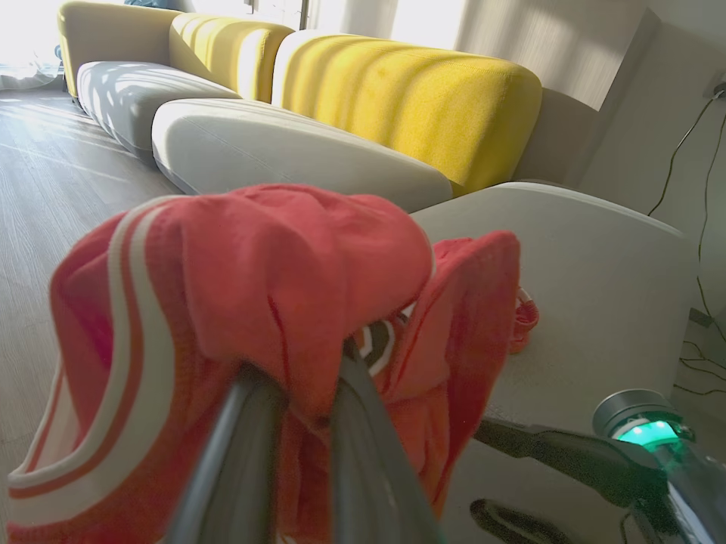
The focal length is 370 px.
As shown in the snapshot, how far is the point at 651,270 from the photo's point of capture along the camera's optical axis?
80.8 cm

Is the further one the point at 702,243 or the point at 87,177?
the point at 87,177

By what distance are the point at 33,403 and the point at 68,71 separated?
8.038ft

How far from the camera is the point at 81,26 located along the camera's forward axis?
1.974 metres

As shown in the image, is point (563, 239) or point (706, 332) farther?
point (706, 332)

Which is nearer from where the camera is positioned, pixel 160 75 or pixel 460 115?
pixel 460 115

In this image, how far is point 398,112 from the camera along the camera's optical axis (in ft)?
4.261

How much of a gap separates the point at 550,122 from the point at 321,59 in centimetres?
90.2

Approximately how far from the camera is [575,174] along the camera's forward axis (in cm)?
131.3

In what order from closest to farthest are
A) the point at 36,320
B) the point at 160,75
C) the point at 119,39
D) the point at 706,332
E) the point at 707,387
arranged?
1. the point at 36,320
2. the point at 707,387
3. the point at 706,332
4. the point at 160,75
5. the point at 119,39

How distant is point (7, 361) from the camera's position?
684mm

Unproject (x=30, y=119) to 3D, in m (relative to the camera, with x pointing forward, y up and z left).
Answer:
(1.923, 0.923, 1.997)

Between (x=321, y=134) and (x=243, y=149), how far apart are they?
277mm

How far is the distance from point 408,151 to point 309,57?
2.196ft

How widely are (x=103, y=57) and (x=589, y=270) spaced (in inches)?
111.53

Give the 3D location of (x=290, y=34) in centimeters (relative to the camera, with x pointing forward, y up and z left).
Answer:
(169.2, 113.6, 34.1)

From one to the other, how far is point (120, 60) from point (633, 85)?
2699 millimetres

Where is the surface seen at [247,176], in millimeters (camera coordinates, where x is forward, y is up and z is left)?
(1053, 283, 340)

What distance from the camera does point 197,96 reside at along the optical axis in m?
1.587

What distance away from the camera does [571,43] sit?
114.5 cm

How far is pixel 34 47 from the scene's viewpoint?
2.463 meters

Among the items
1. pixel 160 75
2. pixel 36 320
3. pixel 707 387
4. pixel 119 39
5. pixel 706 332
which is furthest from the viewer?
pixel 119 39

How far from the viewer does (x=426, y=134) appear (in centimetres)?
124.8
